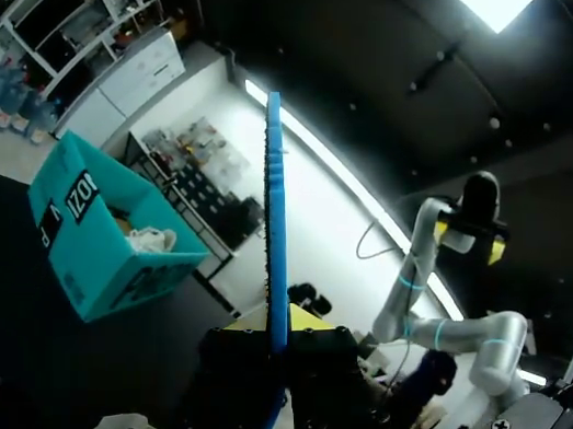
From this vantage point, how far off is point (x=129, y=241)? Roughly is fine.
Somewhere near 0.38 m.
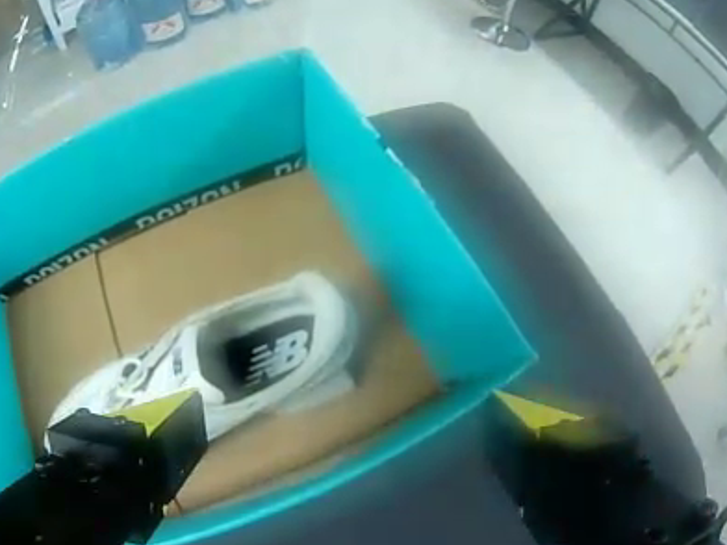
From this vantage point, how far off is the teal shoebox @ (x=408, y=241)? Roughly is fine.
Somewhere near 0.27 m.
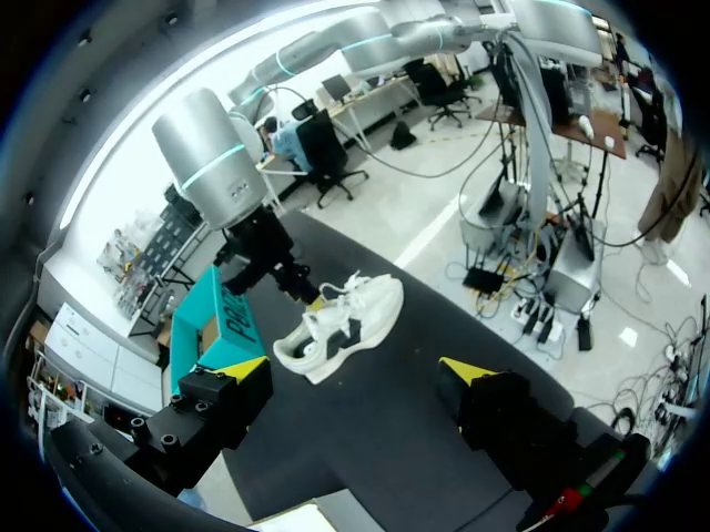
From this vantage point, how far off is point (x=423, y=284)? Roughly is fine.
Somewhere near 0.49 m.
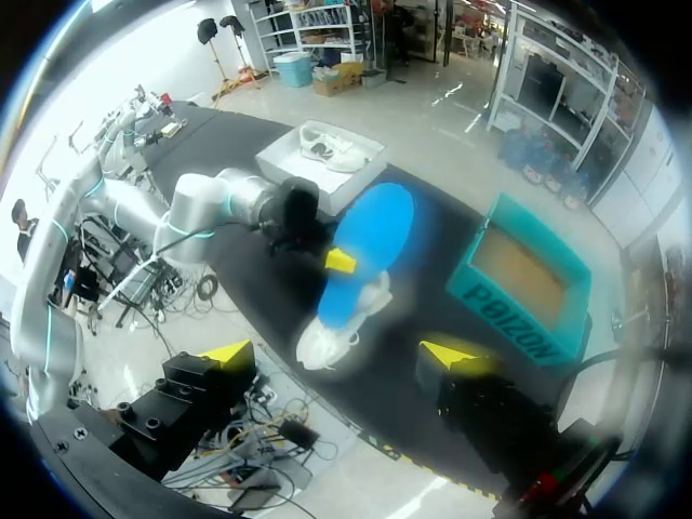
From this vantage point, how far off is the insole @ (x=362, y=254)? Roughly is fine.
Somewhere near 0.29 m.
